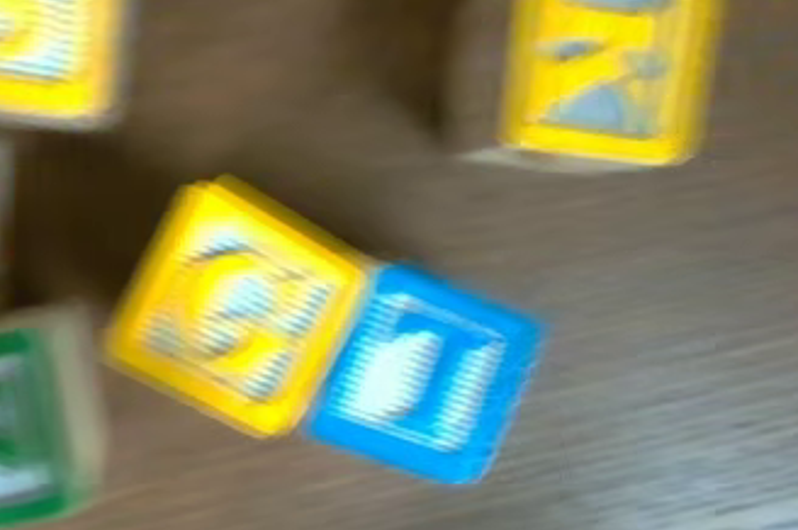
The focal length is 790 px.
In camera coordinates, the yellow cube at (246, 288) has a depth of 12 cm.
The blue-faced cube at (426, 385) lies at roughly 13 cm from the camera.
